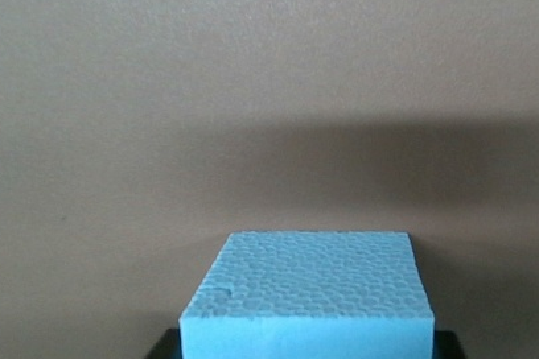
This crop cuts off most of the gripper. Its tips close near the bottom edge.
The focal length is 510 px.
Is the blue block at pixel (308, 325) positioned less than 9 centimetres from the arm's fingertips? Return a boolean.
true
